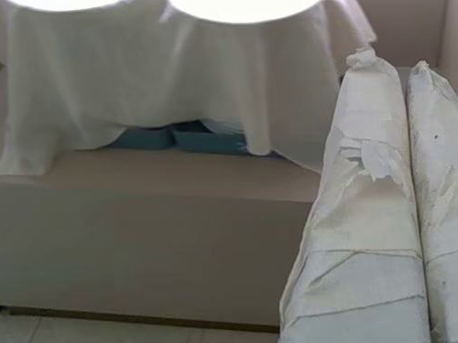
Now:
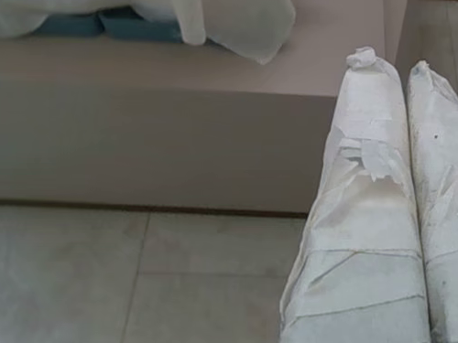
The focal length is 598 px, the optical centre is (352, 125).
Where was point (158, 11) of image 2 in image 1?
[226, 124]
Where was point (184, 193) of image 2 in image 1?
[240, 308]
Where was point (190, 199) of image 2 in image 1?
[246, 315]
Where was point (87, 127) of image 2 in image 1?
[152, 237]
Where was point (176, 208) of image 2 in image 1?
[231, 324]
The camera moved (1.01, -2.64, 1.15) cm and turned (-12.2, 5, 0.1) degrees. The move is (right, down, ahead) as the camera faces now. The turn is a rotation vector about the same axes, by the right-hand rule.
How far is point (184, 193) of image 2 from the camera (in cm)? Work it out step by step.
Same point in image 1: (240, 308)
Lens distortion: small
With the camera's turn undone = (240, 308) rotated by (12.2, -5, -0.1) degrees = (191, 178)
Parallax in y = 178 − 193 = -15 px
Pixels from centre = 178 − 125 = 53 px
Depth = (focal length × move down − pixels from centre × move ahead) ÷ parallax = (598 × (-2.64) − 53 × 1.15) ÷ (-15) = (-1578.72 − 60.95) ÷ (-15) = -1639.67 ÷ (-15) = 109.3 cm
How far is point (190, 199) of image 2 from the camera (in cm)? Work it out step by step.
Same point in image 1: (246, 315)
Lens distortion: small
With the camera's turn undone = (246, 315) rotated by (12.2, -5, -0.1) degrees = (197, 184)
Parallax in y = 184 − 199 = -15 px
Pixels from centre = 184 − 125 = 59 px
Depth = (focal length × move down − pixels from centre × move ahead) ÷ parallax = (598 × (-2.64) − 59 × 1.15) ÷ (-15) = (-1578.72 − 67.85) ÷ (-15) = -1646.57 ÷ (-15) = 109.8 cm
